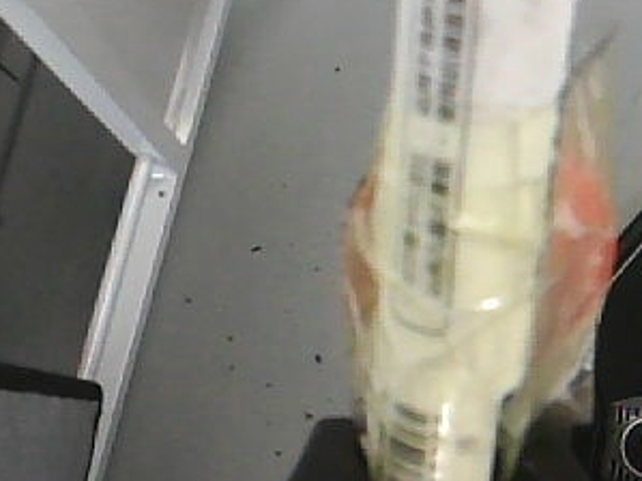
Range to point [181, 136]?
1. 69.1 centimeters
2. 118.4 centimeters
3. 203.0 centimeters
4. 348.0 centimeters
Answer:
1. 69.1 centimeters
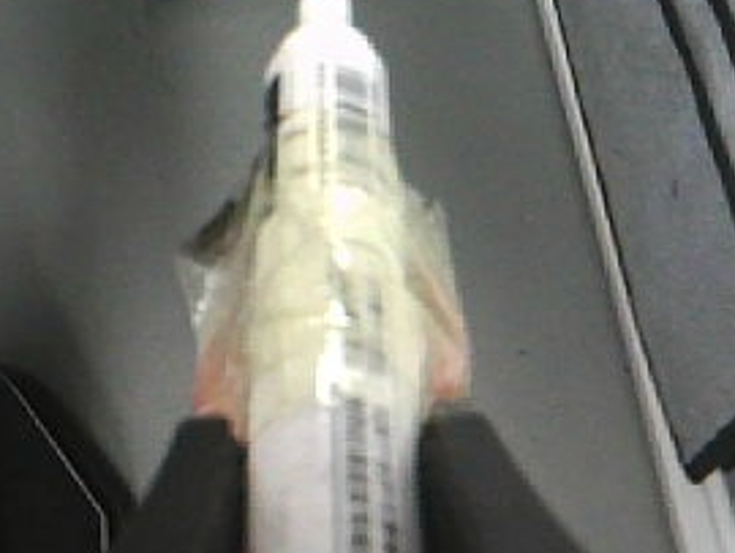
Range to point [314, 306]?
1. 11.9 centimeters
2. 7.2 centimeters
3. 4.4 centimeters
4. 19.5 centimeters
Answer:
1. 11.9 centimeters
